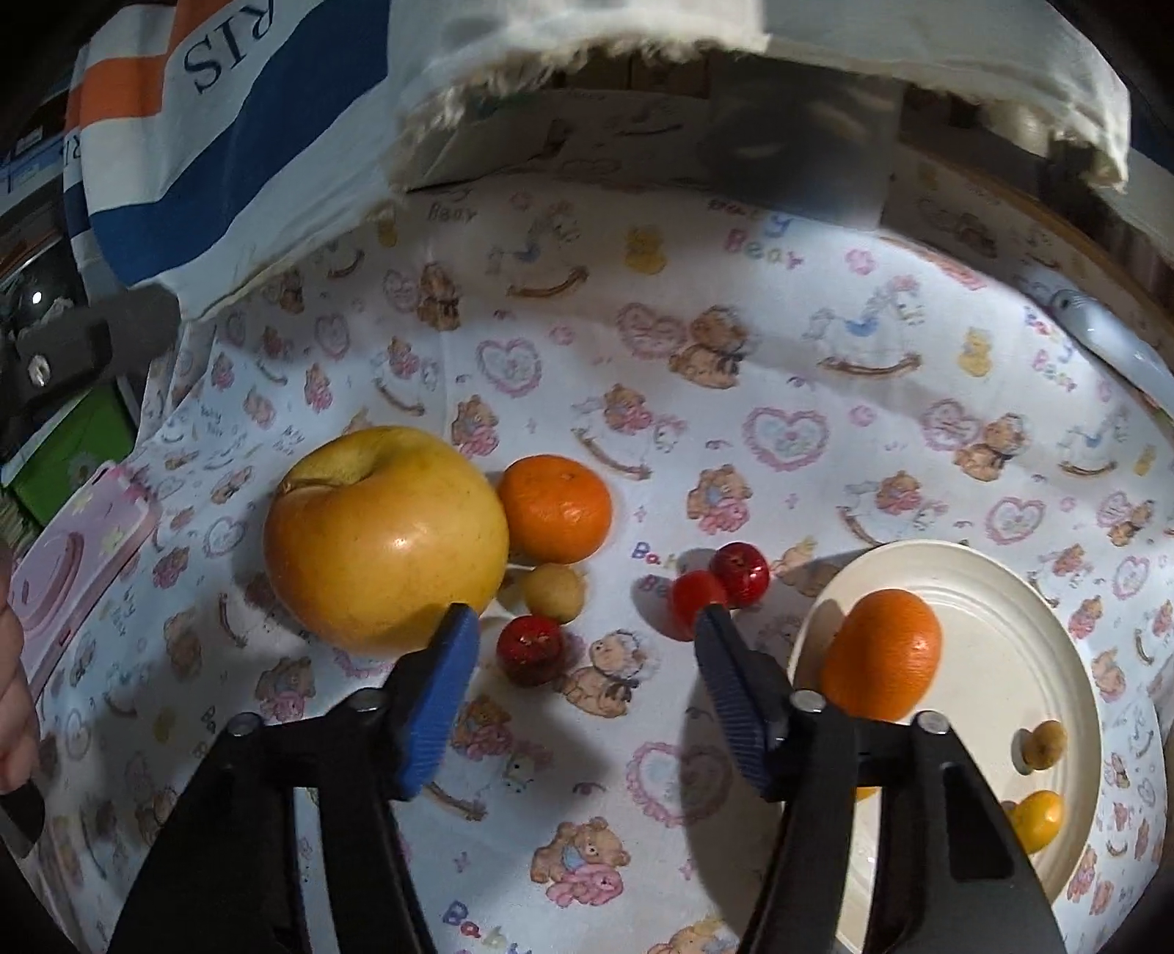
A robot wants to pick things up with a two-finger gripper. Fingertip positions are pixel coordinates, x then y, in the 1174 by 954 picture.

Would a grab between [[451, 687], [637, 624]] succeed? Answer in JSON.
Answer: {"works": true}

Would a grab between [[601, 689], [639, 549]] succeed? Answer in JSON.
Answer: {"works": false, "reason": "misses"}

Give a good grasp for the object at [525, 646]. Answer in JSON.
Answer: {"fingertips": [[487, 616], [600, 646]]}

